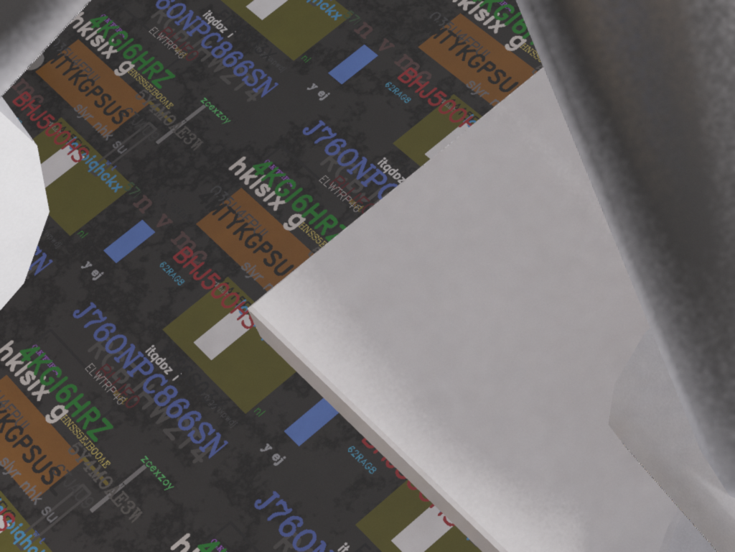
> distance camera point (183, 447)
Tell me briefly.
The z-distance from the camera to point (183, 447) is 192.3 cm.
> how far away is point (697, 542) from the camera in this shot
Tell me briefly.
The depth of point (697, 542) is 76.4 cm.
> which of point (289, 287) and point (413, 545) does the camera see from farther away
Tell me briefly.
Of the two, point (289, 287) and point (413, 545), the farther is point (413, 545).
